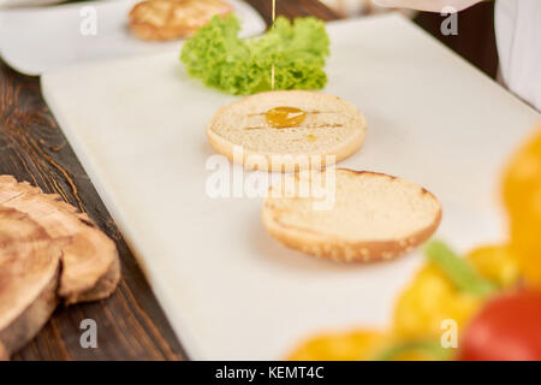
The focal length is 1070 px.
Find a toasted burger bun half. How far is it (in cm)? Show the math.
Position in the image: (355, 218)
Opposite edges: (263, 221), (440, 214)
Span in pixels = √((440 - 263)² + (221 - 214)²) = 177 px
True span ≈ 10.9 cm
Distance from the camera = focal length × true span / span in pixels = 1070 × 10.9 / 177 = 65.9 cm
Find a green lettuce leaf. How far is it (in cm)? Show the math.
Position in the image: (259, 55)
Opposite edges: (180, 58), (328, 53)
Span in pixels = √((328 - 180)² + (58 - 53)²) = 148 px
True span ≈ 12.1 cm
Distance from the camera = focal length × true span / span in pixels = 1070 × 12.1 / 148 = 87.5 cm
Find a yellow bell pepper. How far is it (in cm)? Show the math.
Position in the image: (340, 347)
Opposite edges: (290, 354), (387, 339)
Span in pixels = √((387 - 290)² + (354 - 339)²) = 98 px
True span ≈ 4.8 cm
Distance from the camera = focal length × true span / span in pixels = 1070 × 4.8 / 98 = 52.4 cm
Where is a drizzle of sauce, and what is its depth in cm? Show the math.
Position in the image: (285, 117)
Opposite edges: (266, 117), (305, 116)
Span in pixels = √((305 - 266)² + (117 - 116)²) = 39 px
True span ≈ 2.9 cm
Distance from the camera = focal length × true span / span in pixels = 1070 × 2.9 / 39 = 79.6 cm
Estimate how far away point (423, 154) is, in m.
0.769
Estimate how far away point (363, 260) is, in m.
0.646
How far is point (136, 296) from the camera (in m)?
0.651
